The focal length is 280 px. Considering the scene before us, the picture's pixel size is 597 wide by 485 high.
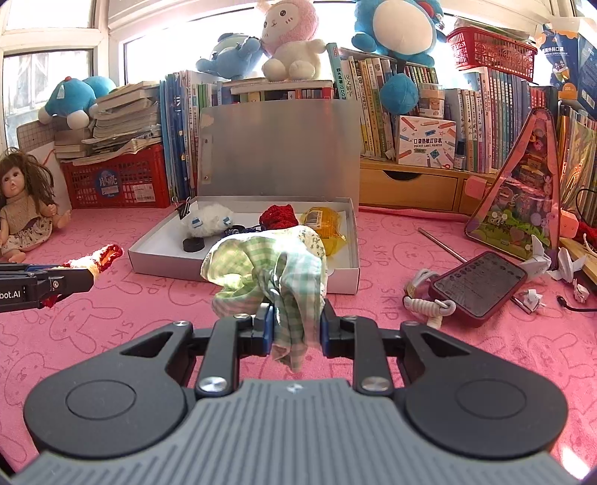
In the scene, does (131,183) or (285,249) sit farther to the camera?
(131,183)

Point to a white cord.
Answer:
(425,302)

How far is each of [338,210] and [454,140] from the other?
270 mm

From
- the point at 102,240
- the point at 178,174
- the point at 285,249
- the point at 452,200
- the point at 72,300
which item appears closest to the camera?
the point at 285,249

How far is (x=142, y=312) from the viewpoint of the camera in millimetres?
271

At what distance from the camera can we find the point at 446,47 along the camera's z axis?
1.535 ft

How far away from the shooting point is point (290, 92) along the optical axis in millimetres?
494

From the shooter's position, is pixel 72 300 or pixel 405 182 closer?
pixel 72 300

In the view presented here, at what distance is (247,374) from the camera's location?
0.685 feet

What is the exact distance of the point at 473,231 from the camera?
398 mm

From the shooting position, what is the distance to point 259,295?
5.21 inches

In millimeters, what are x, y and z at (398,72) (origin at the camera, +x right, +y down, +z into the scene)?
(201, -325, 450)

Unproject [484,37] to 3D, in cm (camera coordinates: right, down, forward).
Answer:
(39.1, -41.7, 35.9)

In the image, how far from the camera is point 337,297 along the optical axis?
0.300m

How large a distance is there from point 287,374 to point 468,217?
0.451 metres

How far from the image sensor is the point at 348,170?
19.05 inches

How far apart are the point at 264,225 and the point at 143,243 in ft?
0.594

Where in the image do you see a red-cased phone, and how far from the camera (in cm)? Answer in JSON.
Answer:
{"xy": [480, 284], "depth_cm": 27.1}

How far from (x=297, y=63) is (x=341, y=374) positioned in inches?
20.68
